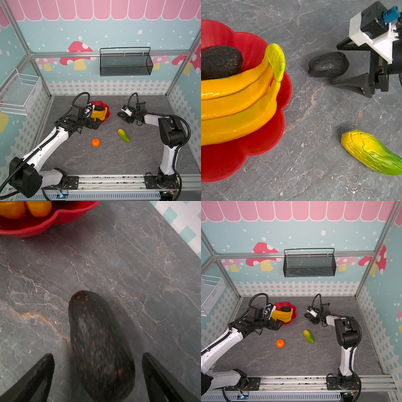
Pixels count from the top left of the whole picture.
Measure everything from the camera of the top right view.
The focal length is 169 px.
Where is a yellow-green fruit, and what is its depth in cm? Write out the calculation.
Pixel: (374, 152)
Edge pixels: (346, 133), (400, 174)
Size in the image = √((400 - 346)² + (174 - 133)²) = 68 px
Actual size ≈ 11.9 cm
Depth = focal length · actual size / size in the image = 169 · 11.9 / 68 = 29.6 cm
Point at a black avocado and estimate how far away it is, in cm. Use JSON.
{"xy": [213, 62], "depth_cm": 27.6}
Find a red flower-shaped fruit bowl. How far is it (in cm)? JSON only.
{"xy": [208, 166], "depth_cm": 23.5}
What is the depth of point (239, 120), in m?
0.264
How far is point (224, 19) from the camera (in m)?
0.370
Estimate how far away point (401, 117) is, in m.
0.406
